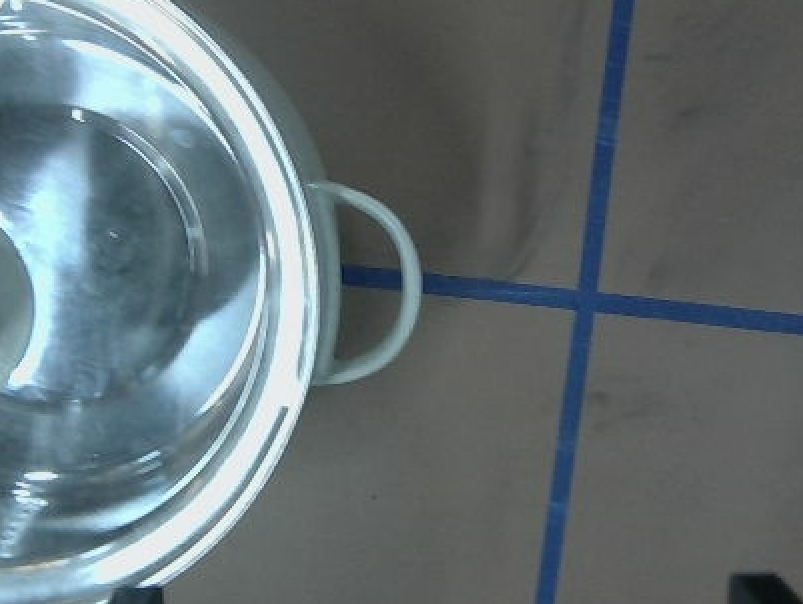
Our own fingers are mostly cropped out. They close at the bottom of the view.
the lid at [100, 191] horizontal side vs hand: left
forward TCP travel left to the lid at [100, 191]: 0.24 m
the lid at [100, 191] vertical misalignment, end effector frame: up 0.07 m
